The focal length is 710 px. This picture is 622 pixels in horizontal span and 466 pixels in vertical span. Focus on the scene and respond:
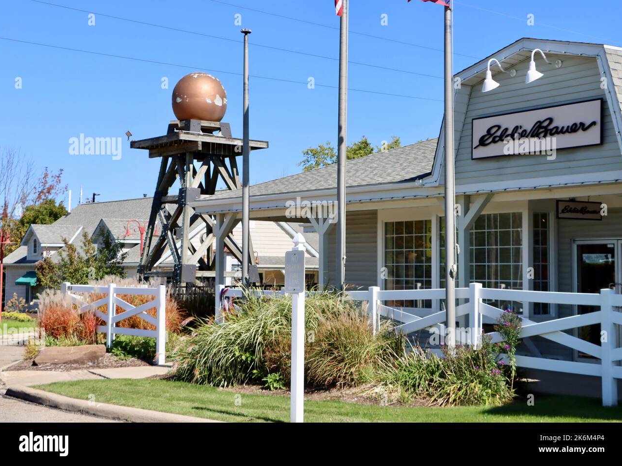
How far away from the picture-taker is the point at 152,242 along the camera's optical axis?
4035 cm

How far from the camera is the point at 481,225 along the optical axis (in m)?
14.2

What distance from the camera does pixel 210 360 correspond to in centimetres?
1075

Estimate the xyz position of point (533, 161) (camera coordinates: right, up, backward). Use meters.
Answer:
(3.72, 1.20, -11.87)

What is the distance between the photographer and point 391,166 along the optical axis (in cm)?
1676

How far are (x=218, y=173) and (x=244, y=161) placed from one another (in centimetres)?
720

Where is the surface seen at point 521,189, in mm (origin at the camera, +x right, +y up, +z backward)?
(3526, 732, -11934)

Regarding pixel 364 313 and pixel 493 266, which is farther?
pixel 493 266

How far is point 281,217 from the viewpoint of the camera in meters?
19.8

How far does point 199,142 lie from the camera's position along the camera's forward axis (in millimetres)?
21707

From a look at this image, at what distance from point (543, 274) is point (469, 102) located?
11.7 feet

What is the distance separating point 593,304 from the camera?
844 centimetres

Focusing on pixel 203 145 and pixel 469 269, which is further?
pixel 203 145

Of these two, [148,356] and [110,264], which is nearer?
[148,356]

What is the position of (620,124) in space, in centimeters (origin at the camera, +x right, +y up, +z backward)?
(459, 161, -1054)

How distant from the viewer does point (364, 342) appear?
9874mm

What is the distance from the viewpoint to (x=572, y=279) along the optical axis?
44.4 feet

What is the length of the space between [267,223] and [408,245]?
77.8ft
